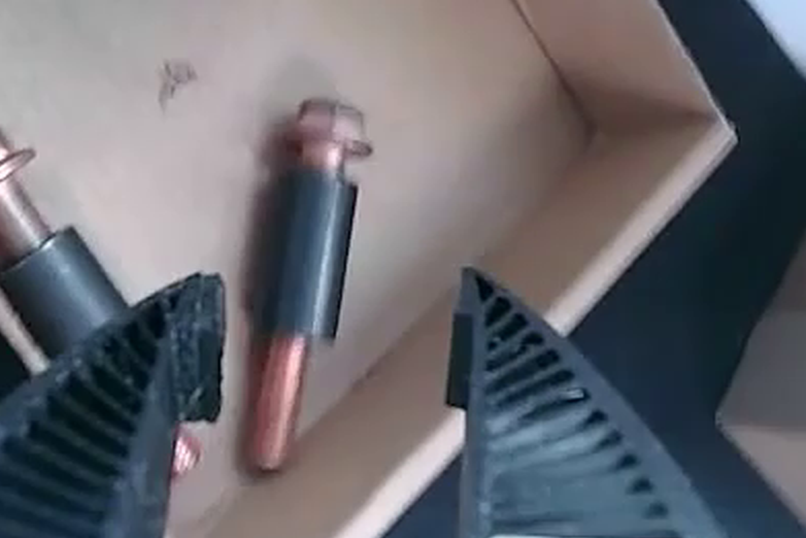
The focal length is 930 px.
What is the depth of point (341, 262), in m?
0.21
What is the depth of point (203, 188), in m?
0.20
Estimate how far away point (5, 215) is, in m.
0.18
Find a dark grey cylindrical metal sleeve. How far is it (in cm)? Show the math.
Pixel: (308, 248)
Edge pixels: (293, 332), (317, 171)
Size in pixels = sqrt((317 - 293)^2 + (332 - 171)^2) = 163 px
Physical size: about 3.6 cm
Distance from the camera = focal length * physical size / size in pixels = 930 * 3.6 / 163 = 20.5 cm
